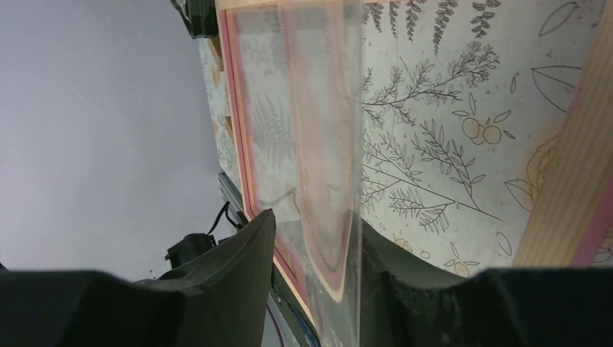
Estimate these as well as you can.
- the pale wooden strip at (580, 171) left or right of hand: right
